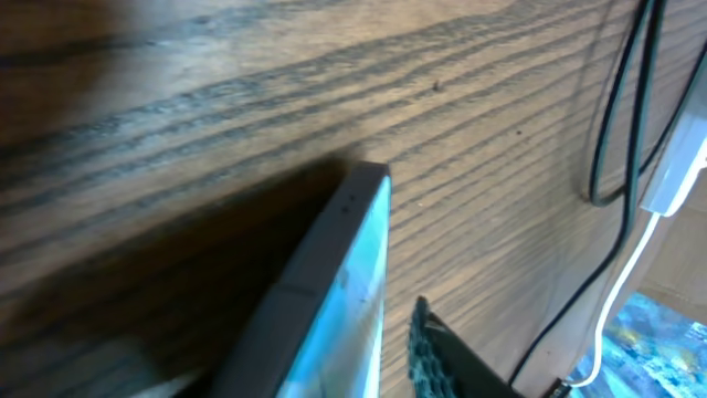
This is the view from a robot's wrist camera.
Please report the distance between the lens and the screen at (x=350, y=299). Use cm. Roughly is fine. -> 7
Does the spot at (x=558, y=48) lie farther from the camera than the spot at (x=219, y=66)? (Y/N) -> Y
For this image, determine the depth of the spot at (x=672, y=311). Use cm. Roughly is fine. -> 73
